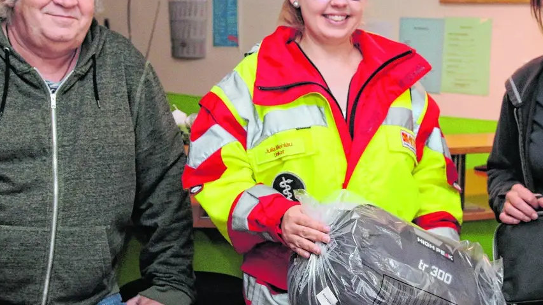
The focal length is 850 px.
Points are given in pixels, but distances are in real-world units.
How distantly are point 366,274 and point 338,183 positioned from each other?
0.77ft

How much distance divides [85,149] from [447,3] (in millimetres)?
2444

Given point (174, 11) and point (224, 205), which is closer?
point (224, 205)

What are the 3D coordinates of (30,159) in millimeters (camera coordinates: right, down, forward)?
(-479, 14, 1691)

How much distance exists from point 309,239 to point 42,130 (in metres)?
0.58

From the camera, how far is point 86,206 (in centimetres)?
173

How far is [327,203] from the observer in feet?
5.18

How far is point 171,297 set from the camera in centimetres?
188

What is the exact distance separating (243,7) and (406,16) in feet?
4.00

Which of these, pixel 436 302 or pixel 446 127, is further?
pixel 446 127

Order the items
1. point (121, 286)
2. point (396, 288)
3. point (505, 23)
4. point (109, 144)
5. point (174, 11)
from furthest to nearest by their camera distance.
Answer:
point (174, 11), point (505, 23), point (121, 286), point (109, 144), point (396, 288)

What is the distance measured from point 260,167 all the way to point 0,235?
1.73 feet

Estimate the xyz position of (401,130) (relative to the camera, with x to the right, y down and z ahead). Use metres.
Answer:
(0.26, -0.04, 1.70)

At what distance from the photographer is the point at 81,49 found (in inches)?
70.9

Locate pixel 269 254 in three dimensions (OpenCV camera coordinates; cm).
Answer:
(0, 21, 172)

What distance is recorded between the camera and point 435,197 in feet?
5.77

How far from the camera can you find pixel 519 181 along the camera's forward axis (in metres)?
1.85

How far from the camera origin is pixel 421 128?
1768 millimetres

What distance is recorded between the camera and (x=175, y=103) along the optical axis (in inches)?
211

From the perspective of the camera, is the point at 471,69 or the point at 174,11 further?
the point at 174,11

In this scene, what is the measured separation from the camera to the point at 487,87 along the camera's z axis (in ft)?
12.0

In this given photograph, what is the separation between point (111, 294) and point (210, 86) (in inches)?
132

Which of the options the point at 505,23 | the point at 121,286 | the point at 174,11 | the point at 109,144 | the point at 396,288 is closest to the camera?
the point at 396,288
